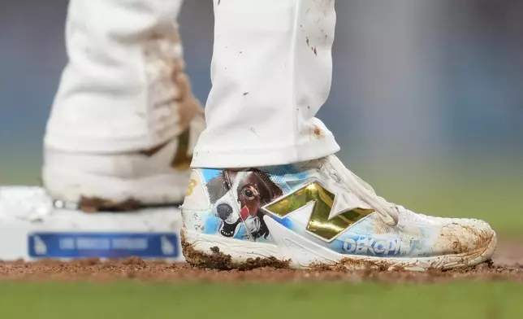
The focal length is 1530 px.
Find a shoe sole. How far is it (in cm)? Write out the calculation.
Location: (308, 255)
Edges: (183, 250), (486, 260)
Size in pixels = √((486 - 183)² + (260 - 250)²) = 303 px
Physical size ≈ 29.5 cm
Distance from the camera = focal length × physical size / size in pixels = 1530 × 29.5 / 303 = 149.0 cm
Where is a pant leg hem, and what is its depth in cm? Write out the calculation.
Location: (264, 155)
Edges: (191, 164), (339, 148)
Size in pixels = √((339 - 191)² + (164 - 148)²) = 149 px
Physical size ≈ 14.4 cm
Distance from the camera = focal length × physical size / size in pixels = 1530 × 14.4 / 149 = 147.9 cm
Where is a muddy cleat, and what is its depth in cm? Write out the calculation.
Location: (316, 224)
Edges: (182, 209), (494, 243)
Size in pixels = √((494 - 182)² + (243 - 209)²) = 314 px
Physical size ≈ 30.7 cm
Distance from the camera = focal length × physical size / size in pixels = 1530 × 30.7 / 314 = 149.6 cm
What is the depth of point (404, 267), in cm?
151.5
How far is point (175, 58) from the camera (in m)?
1.941
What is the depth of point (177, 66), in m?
1.949
